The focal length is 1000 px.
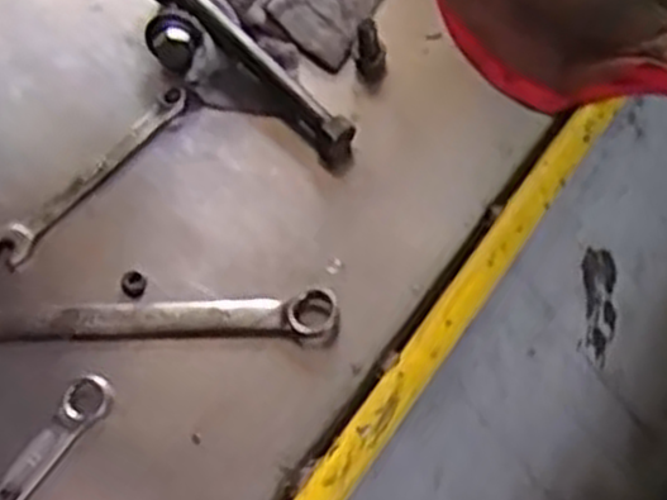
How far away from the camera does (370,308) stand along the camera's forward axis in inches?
16.62

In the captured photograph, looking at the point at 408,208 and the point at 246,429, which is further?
the point at 408,208

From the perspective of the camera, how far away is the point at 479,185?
17.85 inches

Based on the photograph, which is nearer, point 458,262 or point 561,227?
point 458,262

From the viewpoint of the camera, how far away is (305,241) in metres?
0.44

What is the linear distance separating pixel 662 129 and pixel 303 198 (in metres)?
0.21

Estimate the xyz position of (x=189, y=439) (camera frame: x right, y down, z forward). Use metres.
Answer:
(-0.056, 0.074, 0.401)

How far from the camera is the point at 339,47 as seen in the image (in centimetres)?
48.2

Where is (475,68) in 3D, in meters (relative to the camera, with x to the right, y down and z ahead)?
(0.068, -0.087, 0.478)

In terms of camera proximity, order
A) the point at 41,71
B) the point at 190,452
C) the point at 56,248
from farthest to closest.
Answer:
the point at 41,71, the point at 56,248, the point at 190,452

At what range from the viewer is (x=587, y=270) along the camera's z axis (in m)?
0.50

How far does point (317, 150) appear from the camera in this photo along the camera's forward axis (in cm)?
46.9

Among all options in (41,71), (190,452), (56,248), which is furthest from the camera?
(41,71)

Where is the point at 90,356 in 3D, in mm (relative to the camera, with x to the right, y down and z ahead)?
(-99, 43, 417)

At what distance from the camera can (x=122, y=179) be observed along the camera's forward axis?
18.08 inches

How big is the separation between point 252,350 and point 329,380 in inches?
1.34

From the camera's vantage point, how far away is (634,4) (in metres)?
0.47

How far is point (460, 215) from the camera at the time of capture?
1.468 feet

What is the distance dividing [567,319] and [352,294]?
130 mm

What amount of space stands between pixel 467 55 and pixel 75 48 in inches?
7.58

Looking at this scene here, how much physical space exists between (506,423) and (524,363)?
3.0cm

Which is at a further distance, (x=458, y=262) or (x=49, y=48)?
(x=49, y=48)

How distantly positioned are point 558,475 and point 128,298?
227 mm
